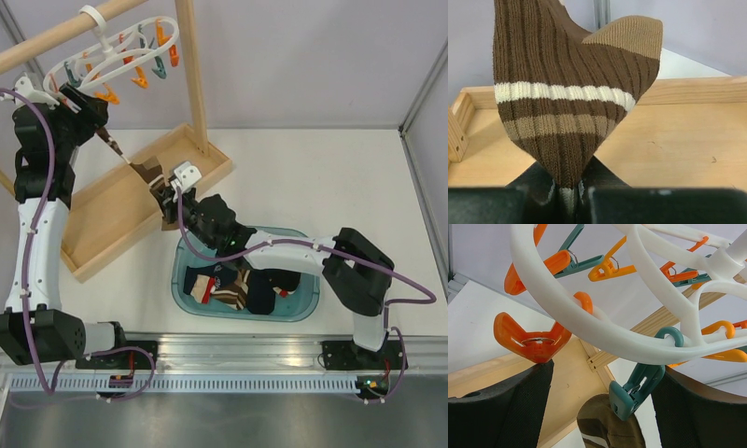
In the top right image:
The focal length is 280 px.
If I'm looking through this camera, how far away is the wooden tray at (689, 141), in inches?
about 18.1 inches
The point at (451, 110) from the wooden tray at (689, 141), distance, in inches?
about 15.0 inches
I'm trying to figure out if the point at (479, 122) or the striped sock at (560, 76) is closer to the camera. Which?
the striped sock at (560, 76)
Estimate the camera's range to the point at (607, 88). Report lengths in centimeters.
about 10.4 centimeters
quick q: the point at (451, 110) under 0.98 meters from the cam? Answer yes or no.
yes
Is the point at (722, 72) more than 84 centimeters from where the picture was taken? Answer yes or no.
no
